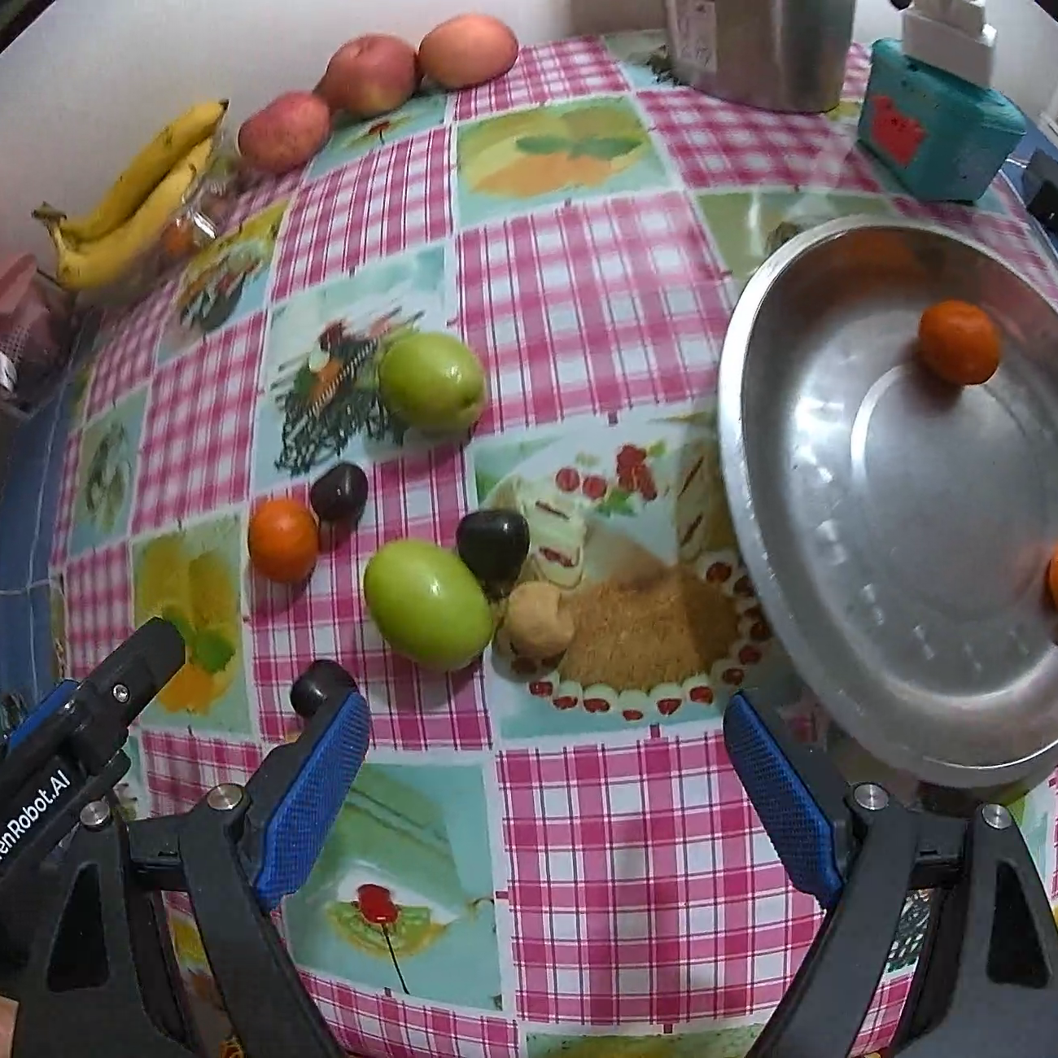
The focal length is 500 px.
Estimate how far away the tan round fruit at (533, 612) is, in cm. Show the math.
Real size ≈ 2.7 cm
Edges: (520, 584), (553, 657)
Apparent size = √((553 − 520)² + (657 − 584)²) = 80 px
Depth = focal length × real size ÷ apparent size = 500 × 2.7 ÷ 80 = 16.9 cm
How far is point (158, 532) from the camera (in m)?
0.24
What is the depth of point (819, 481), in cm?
17.0
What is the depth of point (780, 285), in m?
0.15
